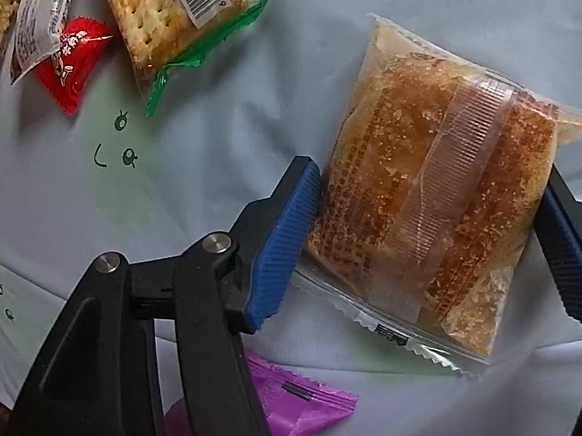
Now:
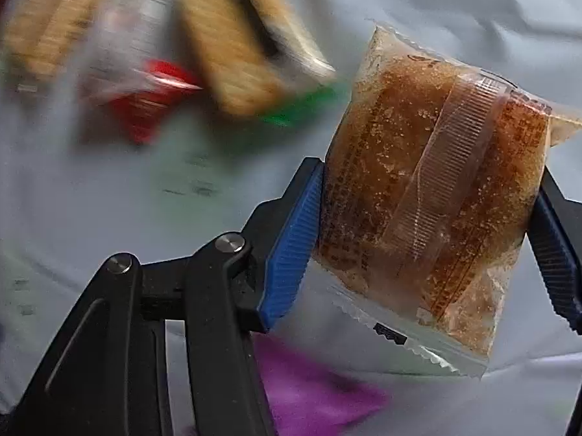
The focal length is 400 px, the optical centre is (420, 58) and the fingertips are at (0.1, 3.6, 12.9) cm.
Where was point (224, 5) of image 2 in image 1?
out of view
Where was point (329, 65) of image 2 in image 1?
out of view
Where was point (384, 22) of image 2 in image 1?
out of view
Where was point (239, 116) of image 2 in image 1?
[151, 63]
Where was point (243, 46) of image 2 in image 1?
out of view
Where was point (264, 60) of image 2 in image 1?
out of view
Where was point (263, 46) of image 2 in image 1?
out of view
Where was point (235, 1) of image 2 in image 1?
out of view
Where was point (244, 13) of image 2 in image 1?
out of view
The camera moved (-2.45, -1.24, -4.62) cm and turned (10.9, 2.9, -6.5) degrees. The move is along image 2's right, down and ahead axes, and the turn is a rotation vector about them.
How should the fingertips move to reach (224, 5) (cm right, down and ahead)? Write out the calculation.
Match in image 1: out of view, so can't triangulate
Depth by eye ≈ 17.5 cm
Right of the camera ≈ -9.4 cm
Down from the camera ≈ -2.5 cm
Offset = (right, down, depth) − fingertips = (-9.4, -2.5, 17.5) − (0.1, 3.6, 12.9) = (-9.5, -6.1, 4.6) cm
Would closing now pinch that exact spot? no
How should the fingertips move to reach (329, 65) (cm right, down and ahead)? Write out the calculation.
Match in image 1: out of view, so can't triangulate
Depth by eye ≈ 17.1 cm
Right of the camera = (x − centre x) × depth ÷ focal length = (329 − 420) × 17.1 ÷ 400 = -3.9 cm
Down from the camera = (y − centre y) × depth ÷ focal length = (65 − 58) × 17.1 ÷ 400 = 0.3 cm
Offset = (right, down, depth) − fingertips = (-3.9, 0.3, 17.1) − (0.1, 3.6, 12.9) = (-4.0, -3.3, 4.2) cm
Would closing now pinch that exact spot? no
